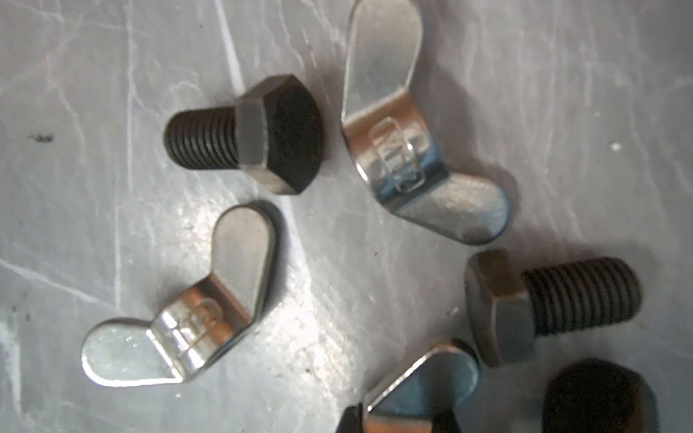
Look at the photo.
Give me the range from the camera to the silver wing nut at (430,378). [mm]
79 millimetres.
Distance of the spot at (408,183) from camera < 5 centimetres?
Nope.
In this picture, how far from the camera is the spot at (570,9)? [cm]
7.5 centimetres.
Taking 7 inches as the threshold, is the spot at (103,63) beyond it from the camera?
Nope.
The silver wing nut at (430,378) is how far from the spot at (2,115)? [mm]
136 millimetres.
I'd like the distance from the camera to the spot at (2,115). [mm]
120 millimetres.
